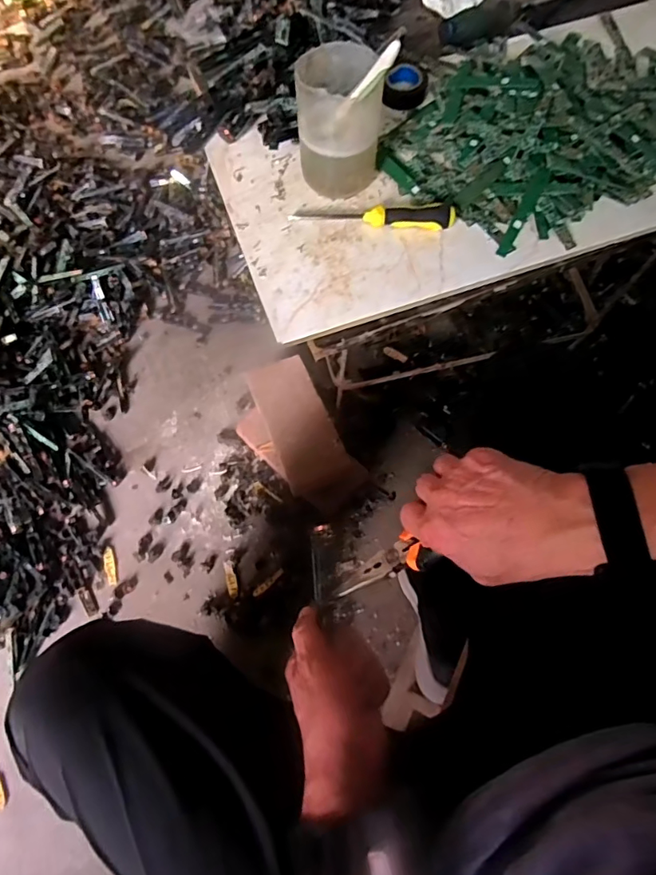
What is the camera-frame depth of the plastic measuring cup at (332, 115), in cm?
47.3
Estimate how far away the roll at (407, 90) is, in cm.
56.8
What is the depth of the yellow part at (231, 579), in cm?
84.0
